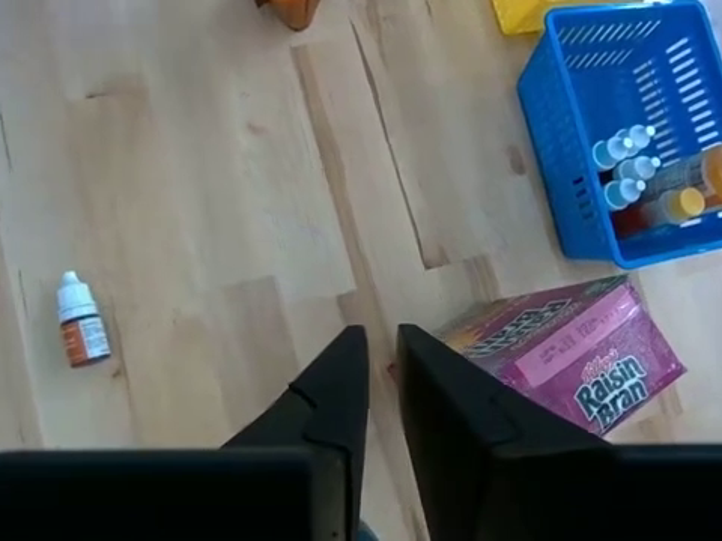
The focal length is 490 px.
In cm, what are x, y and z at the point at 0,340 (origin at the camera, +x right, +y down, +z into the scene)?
(-18.2, 3.5, 24.0)

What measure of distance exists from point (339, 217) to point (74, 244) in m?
0.145

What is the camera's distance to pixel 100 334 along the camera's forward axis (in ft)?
0.781

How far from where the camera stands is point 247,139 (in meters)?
0.285

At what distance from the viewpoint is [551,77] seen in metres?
0.288

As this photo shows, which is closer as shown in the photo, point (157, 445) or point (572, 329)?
point (572, 329)

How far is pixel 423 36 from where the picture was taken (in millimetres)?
322

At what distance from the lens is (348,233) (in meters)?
0.290

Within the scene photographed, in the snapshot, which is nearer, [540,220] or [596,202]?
[596,202]

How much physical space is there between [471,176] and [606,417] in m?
0.182

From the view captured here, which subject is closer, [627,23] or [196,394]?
[196,394]

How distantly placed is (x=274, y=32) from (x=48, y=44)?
12.8 cm

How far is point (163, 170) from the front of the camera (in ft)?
0.890

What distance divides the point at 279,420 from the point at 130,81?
0.274m

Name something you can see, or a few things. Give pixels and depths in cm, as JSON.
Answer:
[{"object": "small brown white-capped dropper bottle", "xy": [81, 322], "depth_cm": 23.4}, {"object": "pale wooden plank counter", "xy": [197, 226], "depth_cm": 27.1}, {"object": "blue slotted plastic basket", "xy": [572, 136], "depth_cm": 28.0}, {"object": "pink printed cardboard carton", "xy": [572, 353], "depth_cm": 17.2}]

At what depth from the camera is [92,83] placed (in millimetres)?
270

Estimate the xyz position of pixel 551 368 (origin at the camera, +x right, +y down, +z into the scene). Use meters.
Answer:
(0.065, 0.034, 0.169)

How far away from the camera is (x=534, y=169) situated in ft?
1.066
